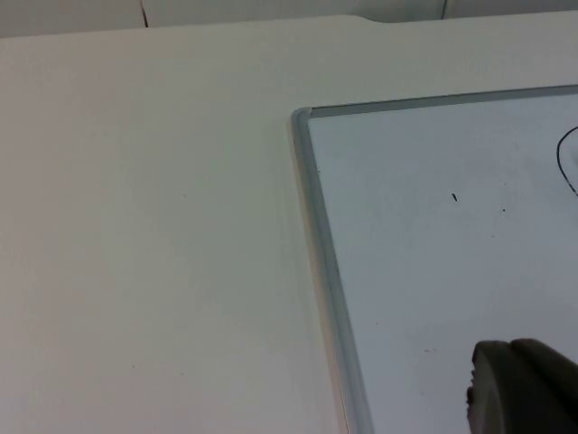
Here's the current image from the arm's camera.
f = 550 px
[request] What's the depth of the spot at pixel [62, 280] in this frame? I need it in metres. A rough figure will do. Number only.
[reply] 0.46
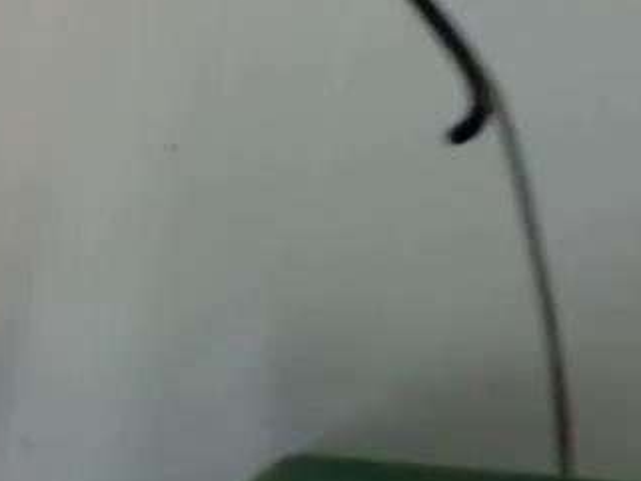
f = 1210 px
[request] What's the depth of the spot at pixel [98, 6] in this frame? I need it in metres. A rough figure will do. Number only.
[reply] 0.16
